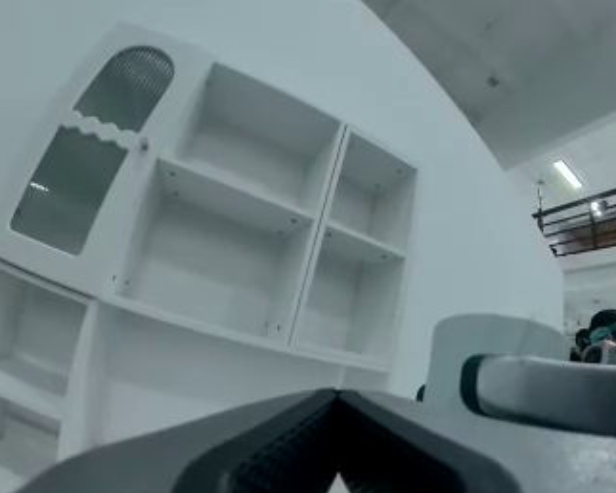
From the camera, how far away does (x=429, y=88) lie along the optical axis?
141.6 cm

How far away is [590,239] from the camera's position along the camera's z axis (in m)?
2.838

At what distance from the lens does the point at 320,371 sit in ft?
2.877

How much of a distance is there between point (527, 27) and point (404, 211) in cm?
379.0

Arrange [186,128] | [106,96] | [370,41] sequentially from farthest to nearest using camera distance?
[370,41] > [186,128] > [106,96]

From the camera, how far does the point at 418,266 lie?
1115 millimetres

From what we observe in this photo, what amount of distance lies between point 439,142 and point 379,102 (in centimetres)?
38.0

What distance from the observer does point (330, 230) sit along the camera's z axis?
0.731 meters

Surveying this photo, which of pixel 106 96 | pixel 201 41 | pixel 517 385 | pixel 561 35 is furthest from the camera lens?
pixel 561 35

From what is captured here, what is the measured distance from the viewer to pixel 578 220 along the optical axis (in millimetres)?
3033

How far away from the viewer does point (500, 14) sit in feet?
8.002

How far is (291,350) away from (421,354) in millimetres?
671

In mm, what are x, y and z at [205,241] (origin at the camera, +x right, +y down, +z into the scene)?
(-296, -14, 818)

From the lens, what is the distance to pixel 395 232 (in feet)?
2.842

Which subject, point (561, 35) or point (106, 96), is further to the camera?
point (561, 35)

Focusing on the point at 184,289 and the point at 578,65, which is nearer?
the point at 184,289

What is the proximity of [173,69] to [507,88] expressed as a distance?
4.592 m

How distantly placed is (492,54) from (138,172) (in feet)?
14.354

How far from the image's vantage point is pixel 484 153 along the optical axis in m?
1.497

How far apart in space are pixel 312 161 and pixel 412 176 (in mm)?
332

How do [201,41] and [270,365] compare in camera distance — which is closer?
[270,365]

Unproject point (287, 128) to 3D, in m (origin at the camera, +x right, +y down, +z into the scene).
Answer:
(-0.067, -0.372, 0.874)

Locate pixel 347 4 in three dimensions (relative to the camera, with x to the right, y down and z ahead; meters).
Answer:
(0.196, -1.367, 1.331)
